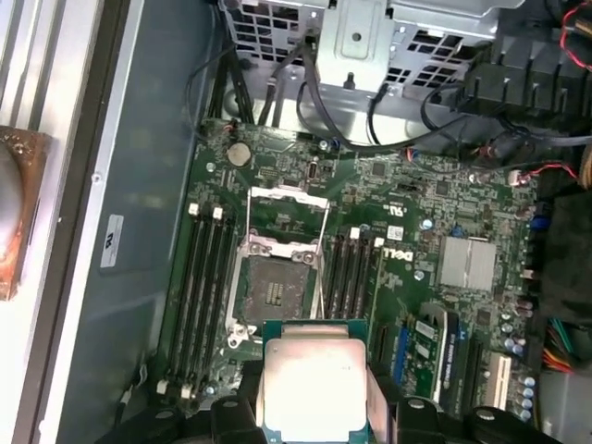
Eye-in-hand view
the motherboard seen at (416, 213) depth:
0.32 m
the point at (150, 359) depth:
0.30 m
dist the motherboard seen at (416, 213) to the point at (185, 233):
0.20 m
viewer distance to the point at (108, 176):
0.17 m
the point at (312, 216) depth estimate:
0.32 m
